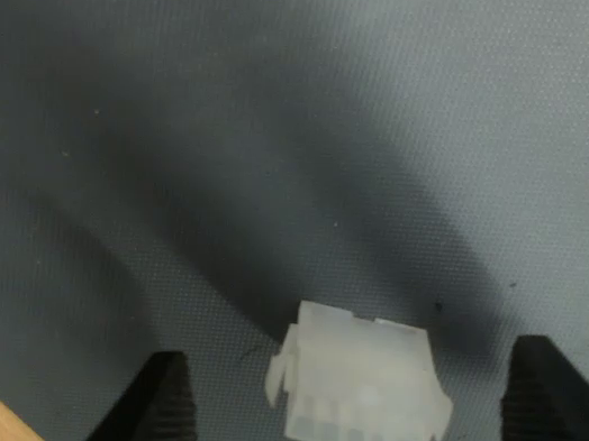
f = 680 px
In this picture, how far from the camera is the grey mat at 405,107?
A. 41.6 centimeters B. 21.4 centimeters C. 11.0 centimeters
C
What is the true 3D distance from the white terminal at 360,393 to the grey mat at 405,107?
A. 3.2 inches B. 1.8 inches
B
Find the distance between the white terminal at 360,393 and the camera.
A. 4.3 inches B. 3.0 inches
A
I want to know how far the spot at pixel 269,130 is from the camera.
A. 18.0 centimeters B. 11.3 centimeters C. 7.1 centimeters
B
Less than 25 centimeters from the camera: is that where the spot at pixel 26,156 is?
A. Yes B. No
A
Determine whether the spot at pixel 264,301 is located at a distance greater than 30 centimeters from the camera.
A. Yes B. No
B
